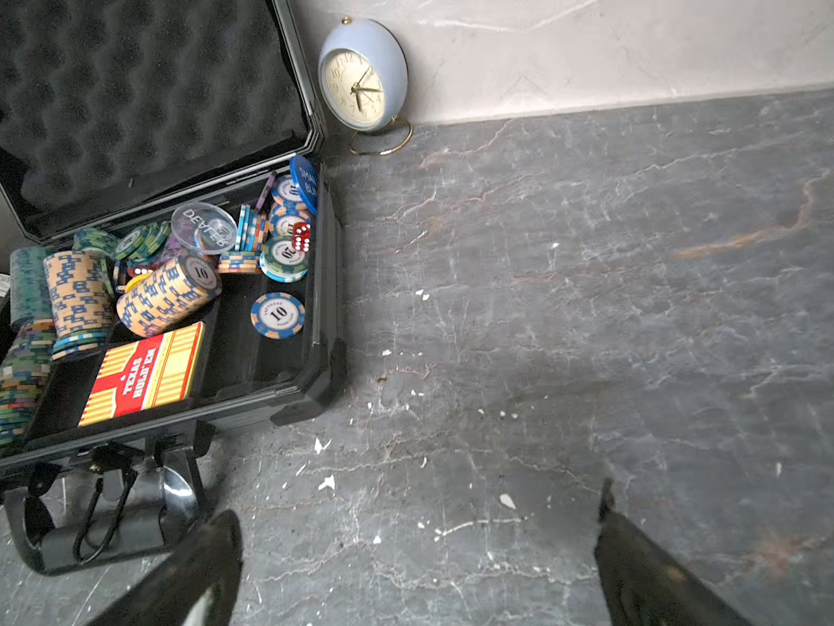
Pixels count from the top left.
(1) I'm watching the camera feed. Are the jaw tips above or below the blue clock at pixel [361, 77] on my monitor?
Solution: The jaw tips appear below the blue clock at pixel [361, 77] in the frame.
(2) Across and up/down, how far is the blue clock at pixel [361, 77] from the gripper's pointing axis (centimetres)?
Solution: The gripper should go 6.7 cm left and 12.9 cm up.
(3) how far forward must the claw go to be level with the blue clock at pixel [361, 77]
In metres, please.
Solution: 0.346 m.
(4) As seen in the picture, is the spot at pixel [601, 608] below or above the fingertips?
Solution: In the picture, the spot at pixel [601, 608] is below the fingertips.
